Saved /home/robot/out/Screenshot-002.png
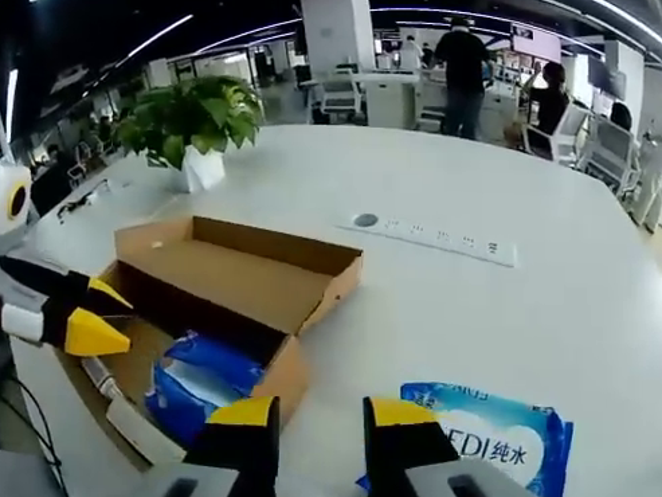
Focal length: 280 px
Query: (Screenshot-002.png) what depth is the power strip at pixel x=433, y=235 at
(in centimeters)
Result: Around 42.4 centimetres
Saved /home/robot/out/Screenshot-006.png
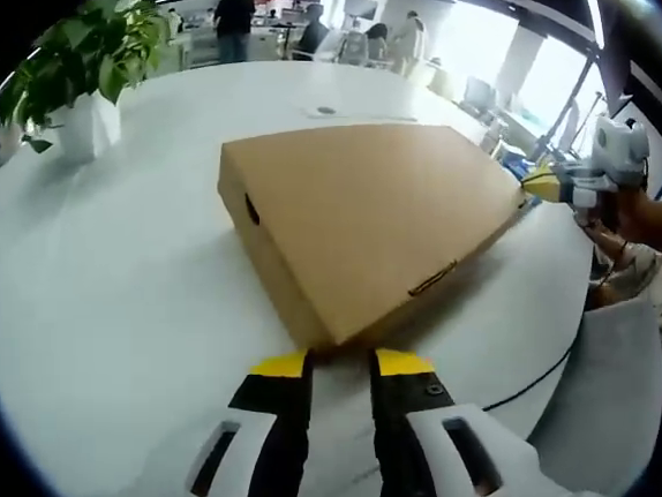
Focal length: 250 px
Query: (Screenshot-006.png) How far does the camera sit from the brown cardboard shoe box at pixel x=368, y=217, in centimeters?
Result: Around 12.9 centimetres
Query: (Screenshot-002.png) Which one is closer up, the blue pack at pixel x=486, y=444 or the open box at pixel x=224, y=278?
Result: The blue pack
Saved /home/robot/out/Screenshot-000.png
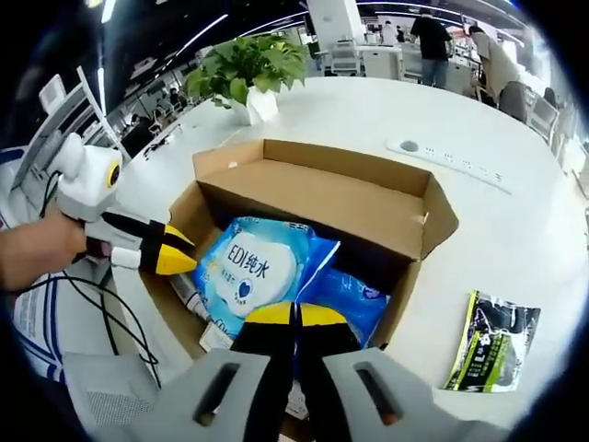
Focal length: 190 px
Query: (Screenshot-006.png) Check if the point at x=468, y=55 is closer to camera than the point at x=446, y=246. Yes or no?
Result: No
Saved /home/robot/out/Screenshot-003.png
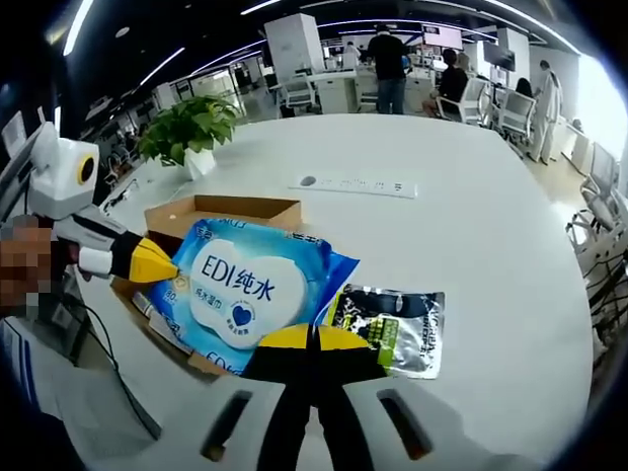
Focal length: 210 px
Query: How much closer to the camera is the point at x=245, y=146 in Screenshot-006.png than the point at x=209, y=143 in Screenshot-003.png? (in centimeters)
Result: 45.5 centimetres
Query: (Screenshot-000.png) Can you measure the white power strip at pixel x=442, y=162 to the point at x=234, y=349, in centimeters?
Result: Around 39.7 centimetres
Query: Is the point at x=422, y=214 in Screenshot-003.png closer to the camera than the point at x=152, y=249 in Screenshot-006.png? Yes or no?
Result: No
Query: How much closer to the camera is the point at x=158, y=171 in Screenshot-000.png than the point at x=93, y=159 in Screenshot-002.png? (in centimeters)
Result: 330.3 centimetres
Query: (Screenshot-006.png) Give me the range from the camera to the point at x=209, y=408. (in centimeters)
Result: Around 12.7 centimetres
